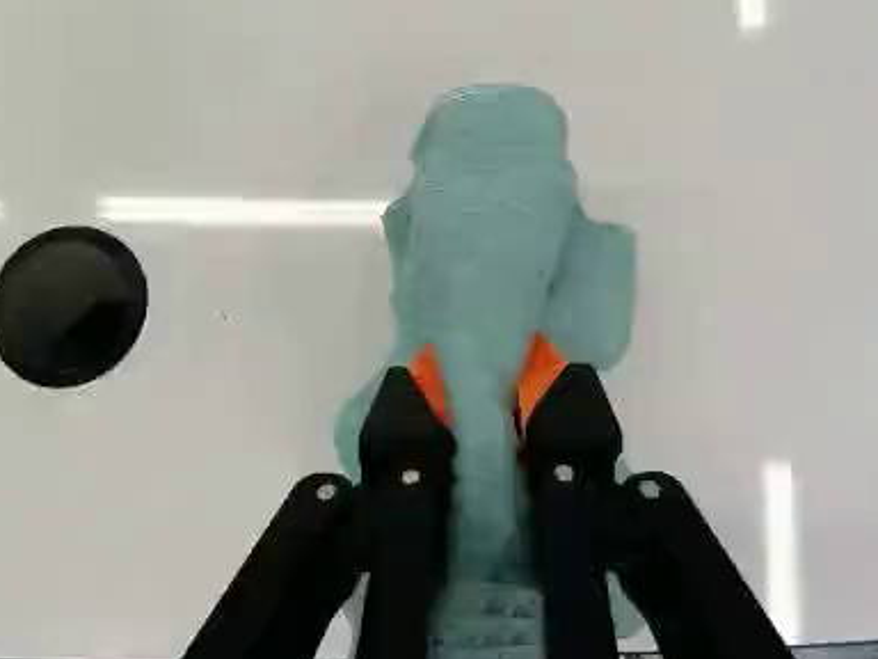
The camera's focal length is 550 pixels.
Prompt: Would rotating the camera to the left push the black round inset further from the centre of view?
Response: No

Prompt: Is there more horizontal room between the black round inset and the left edge of the photo than between it and the right edge?
Response: No

